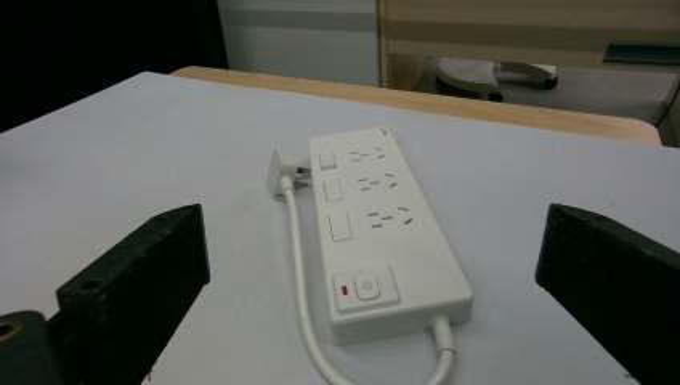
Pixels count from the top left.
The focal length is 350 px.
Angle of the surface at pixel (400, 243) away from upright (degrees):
90
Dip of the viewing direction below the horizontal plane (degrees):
39
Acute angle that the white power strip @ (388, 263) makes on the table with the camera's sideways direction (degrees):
82
